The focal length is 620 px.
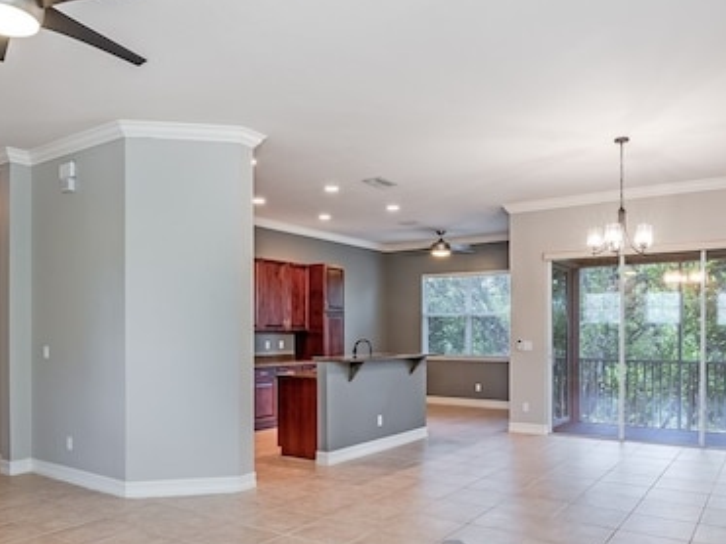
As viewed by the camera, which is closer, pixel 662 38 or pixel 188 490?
pixel 662 38

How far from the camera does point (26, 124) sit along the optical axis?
5007 millimetres

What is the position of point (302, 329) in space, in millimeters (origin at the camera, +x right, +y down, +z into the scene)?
(-939, 927, 9614)

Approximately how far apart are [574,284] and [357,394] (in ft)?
11.5

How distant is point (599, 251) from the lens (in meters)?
6.61

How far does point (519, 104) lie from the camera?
457 cm

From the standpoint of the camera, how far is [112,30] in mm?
3485

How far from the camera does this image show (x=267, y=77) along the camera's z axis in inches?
162

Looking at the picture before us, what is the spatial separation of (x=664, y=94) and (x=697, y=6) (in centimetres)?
118

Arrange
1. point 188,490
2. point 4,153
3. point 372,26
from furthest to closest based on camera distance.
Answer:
1. point 4,153
2. point 188,490
3. point 372,26

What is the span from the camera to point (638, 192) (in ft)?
23.2

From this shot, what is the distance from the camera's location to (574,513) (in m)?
4.20

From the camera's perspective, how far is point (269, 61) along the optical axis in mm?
3874

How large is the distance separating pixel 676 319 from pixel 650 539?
417 centimetres

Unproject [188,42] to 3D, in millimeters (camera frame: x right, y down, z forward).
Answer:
(-958, -1244, 3619)

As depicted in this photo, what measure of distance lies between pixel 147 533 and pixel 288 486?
1.46 m

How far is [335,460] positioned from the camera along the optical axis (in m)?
6.01

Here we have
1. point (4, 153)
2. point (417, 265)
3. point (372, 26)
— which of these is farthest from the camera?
point (417, 265)

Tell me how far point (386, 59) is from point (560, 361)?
5.28m

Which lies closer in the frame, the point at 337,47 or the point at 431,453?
the point at 337,47

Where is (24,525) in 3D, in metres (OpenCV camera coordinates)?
(-2.28, 1.71, 4.01)

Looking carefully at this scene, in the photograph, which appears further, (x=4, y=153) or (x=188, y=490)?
(x=4, y=153)

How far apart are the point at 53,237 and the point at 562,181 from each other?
16.4 ft
